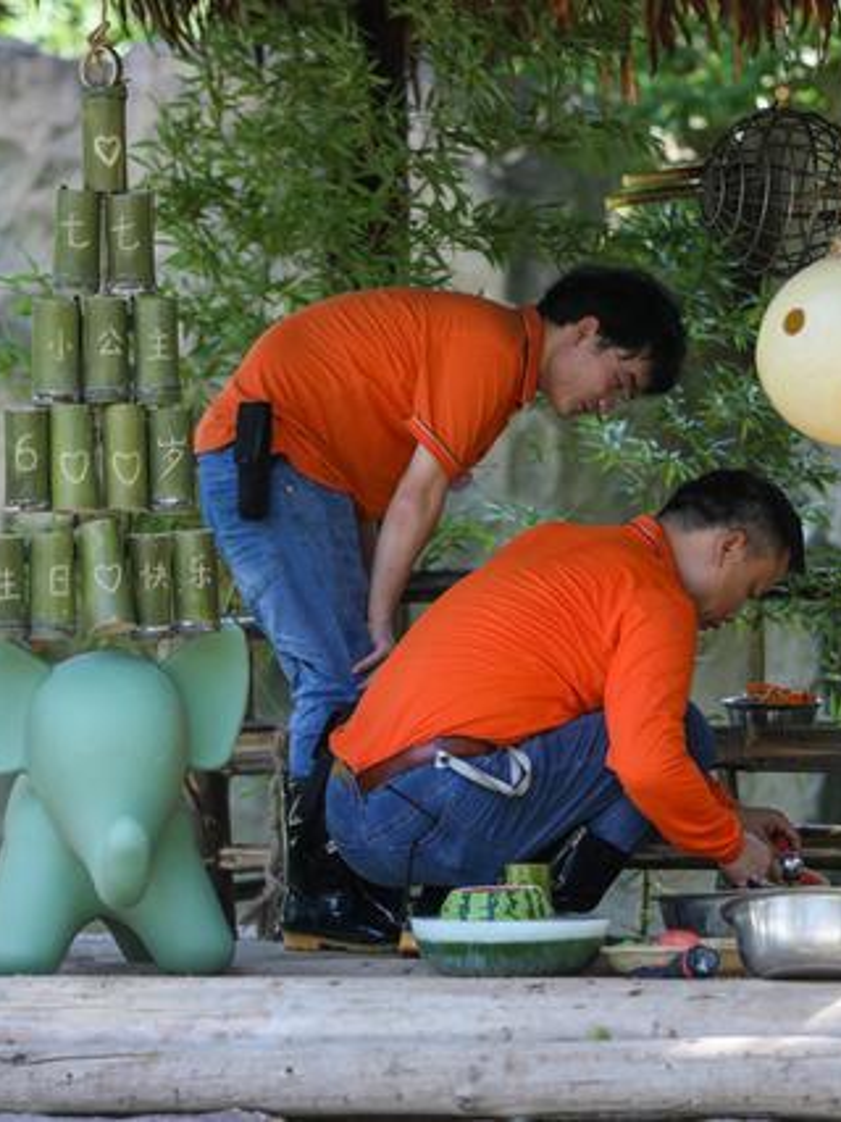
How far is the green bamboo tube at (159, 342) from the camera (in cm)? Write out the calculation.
Opposite edges: (153, 293), (159, 405)
Real size ≈ 19.0 cm
Size in pixels = √((159 - 153)² + (405 - 293)²) = 112 px
Focal length ≈ 4260 px
Distance = focal length · real size / size in pixels = 4260 · 19.0 / 112 = 722.7 cm
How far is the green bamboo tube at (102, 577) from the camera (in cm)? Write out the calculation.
Opposite edges: (94, 516), (109, 638)
Real size ≈ 20.3 cm
Size in pixels = √((109 - 94)² + (638 - 516)²) = 123 px
Distance = focal length · real size / size in pixels = 4260 · 20.3 / 123 = 703.1 cm
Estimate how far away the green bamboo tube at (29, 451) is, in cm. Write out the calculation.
Opposite edges: (27, 405), (26, 510)
Real size ≈ 17.6 cm
Size in pixels = √((27 - 26)² + (510 - 405)²) = 105 px
Distance = focal length · real size / size in pixels = 4260 · 17.6 / 105 = 714.1 cm
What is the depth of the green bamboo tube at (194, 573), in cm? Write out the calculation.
Opposite edges: (194, 528), (199, 631)
Real size ≈ 17.3 cm
Size in pixels = √((199 - 194)² + (631 - 528)²) = 103 px
Distance = focal length · real size / size in pixels = 4260 · 17.3 / 103 = 715.5 cm
